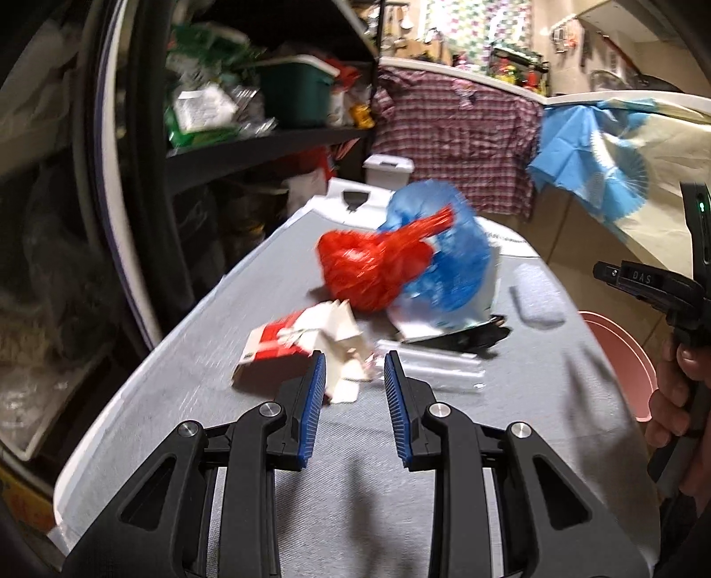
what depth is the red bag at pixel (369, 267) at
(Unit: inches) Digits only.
9.6

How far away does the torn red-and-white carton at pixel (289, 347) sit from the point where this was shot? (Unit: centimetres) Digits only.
16.9

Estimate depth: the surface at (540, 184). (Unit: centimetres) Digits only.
92.3

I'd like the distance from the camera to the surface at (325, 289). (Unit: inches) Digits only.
11.5

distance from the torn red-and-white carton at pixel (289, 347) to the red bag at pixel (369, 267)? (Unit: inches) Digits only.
4.3

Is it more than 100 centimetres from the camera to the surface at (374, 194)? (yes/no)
No

